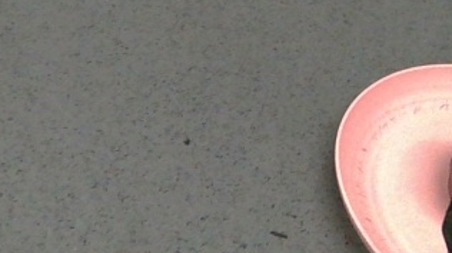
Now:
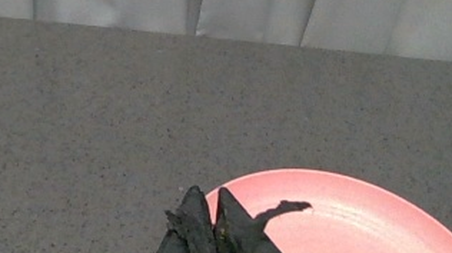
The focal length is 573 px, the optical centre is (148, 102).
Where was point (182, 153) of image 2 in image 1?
[357, 39]
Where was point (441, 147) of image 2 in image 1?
out of view
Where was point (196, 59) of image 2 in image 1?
out of view
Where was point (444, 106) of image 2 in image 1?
out of view
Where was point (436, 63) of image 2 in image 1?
out of view
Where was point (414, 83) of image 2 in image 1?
out of view
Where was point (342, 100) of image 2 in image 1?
out of view
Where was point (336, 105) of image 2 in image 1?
out of view
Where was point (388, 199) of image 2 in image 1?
out of view
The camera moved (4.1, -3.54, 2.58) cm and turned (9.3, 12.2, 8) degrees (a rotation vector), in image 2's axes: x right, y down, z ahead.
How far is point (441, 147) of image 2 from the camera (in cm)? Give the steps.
In image 1: out of view, so can't triangulate
Depth by eye ≈ 55.2 cm
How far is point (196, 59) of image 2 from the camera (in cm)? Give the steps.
In image 1: out of view, so can't triangulate
Depth by eye ≈ 65.6 cm
